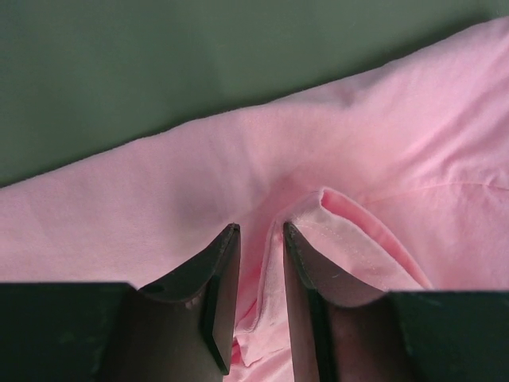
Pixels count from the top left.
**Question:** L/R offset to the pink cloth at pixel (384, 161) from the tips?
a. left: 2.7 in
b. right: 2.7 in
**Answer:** b. right: 2.7 in

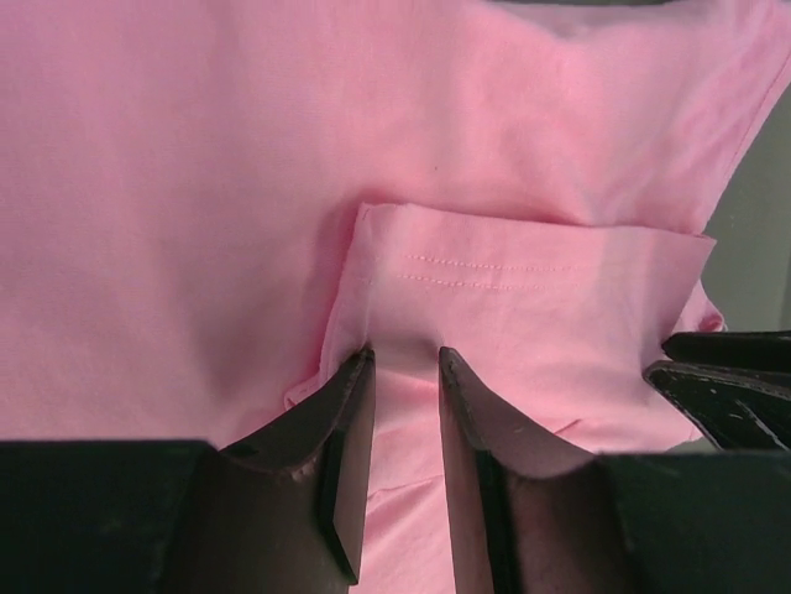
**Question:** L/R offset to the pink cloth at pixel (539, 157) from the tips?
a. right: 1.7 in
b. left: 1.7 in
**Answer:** a. right: 1.7 in

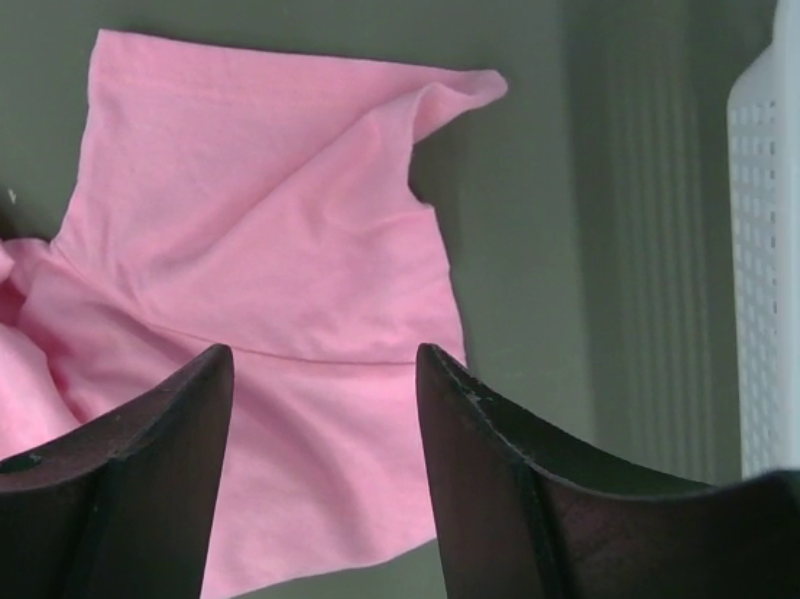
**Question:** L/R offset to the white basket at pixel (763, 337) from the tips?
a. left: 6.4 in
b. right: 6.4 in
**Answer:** b. right: 6.4 in

